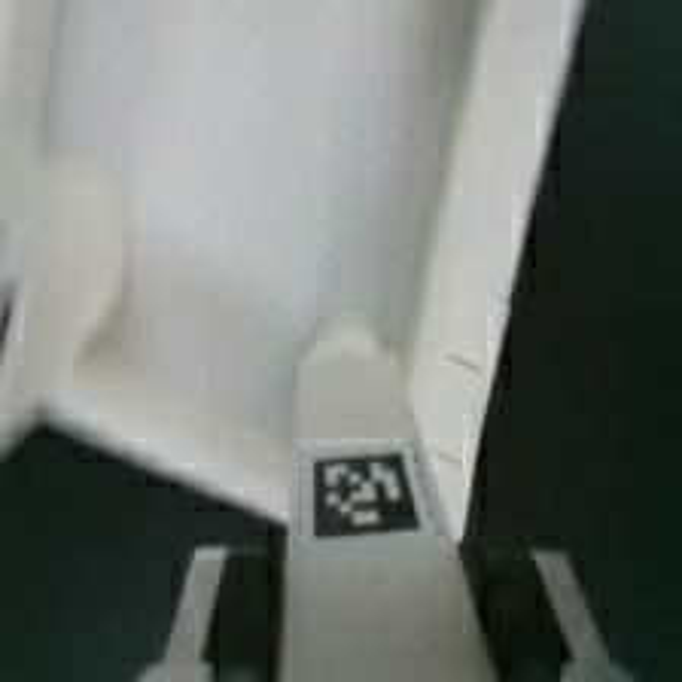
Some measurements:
**In this picture, how far from the camera is the spot at (650, 214)? Give it in millimeters.**
187 millimeters

**How far does the spot at (65, 628) lie from the point of view of this shot? Give it in millimeters.**
204 millimeters

**Please estimate how far the spot at (318, 80) lies from the spot at (650, 214). Give it in millimeters.**
131 millimeters

**Between the spot at (476, 159) and the spot at (80, 604), which is nearer the lens?**
the spot at (476, 159)

**Depth estimate for the spot at (360, 348), please. Give it in millimeters.**
176 millimeters

**Distance from the spot at (360, 348) to the spot at (616, 80)? Give it in millimeters.**
111 millimeters

